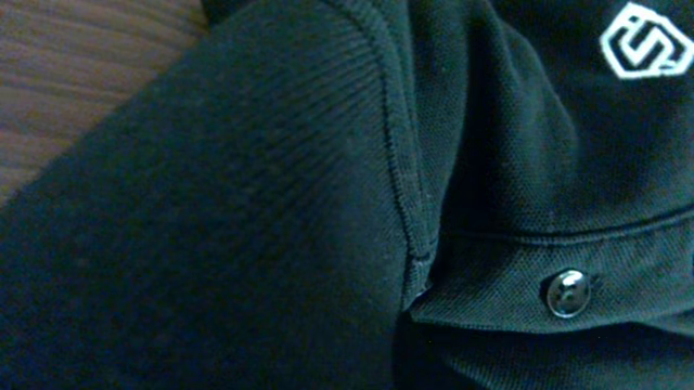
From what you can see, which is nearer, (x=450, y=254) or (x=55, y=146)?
(x=55, y=146)

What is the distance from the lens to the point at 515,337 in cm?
10.8

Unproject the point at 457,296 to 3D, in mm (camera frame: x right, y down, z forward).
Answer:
(33, 30, 103)

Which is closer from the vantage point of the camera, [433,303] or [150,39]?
[150,39]

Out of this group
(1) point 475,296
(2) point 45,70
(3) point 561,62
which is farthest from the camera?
(3) point 561,62

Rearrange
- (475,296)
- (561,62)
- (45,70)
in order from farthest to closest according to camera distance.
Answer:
(561,62), (475,296), (45,70)

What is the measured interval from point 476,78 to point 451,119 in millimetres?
19

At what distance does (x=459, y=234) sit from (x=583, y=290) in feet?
0.14

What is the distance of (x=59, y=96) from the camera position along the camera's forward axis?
0.250 feet

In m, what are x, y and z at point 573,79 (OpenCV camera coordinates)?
(0.094, -0.047, 0.143)

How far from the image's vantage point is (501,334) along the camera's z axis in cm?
10.8

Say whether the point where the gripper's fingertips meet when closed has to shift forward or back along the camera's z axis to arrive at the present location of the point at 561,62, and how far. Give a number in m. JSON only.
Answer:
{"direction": "forward", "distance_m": 0.050}

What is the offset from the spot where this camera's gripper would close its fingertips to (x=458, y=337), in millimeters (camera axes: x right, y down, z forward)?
(36, 10, 14)

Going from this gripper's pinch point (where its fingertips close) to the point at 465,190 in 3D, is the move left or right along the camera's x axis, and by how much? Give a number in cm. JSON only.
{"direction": "right", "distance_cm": 3.8}

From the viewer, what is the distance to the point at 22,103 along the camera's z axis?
0.242ft

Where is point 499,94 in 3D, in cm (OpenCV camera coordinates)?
(4.6, -2.9, 10.4)

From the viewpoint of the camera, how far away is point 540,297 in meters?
0.10

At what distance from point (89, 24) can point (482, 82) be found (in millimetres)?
101

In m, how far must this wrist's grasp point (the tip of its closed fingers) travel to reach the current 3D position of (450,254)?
0.04

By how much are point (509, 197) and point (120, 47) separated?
110mm

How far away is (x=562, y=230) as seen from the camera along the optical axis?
105 millimetres

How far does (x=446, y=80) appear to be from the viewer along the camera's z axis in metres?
0.10

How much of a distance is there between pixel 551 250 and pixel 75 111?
0.13m

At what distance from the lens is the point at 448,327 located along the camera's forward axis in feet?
0.35

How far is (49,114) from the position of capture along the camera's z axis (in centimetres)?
7.6

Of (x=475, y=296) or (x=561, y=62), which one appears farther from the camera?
(x=561, y=62)

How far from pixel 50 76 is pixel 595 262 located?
0.496 feet
